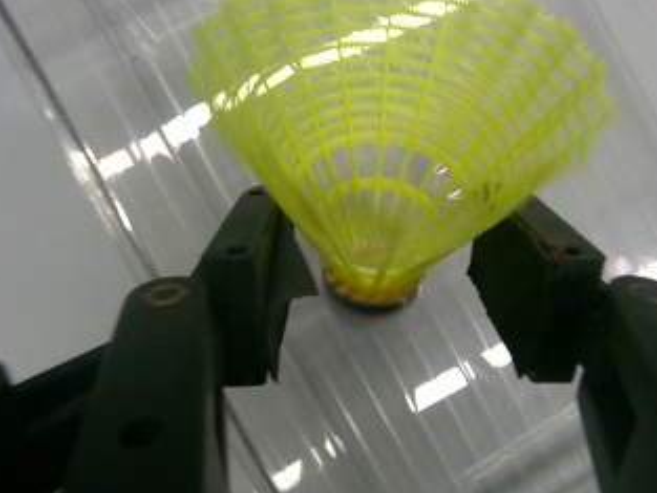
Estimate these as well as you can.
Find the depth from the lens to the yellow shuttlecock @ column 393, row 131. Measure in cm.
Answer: Maybe 14.1 cm.
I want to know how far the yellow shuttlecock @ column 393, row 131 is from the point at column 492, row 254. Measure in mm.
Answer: Looks like 59 mm.
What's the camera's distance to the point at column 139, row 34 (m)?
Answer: About 0.154 m from the camera.
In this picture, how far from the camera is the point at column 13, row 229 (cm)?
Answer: Somewhere near 15.3 cm.
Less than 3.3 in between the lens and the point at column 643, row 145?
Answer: no
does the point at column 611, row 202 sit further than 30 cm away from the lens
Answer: no
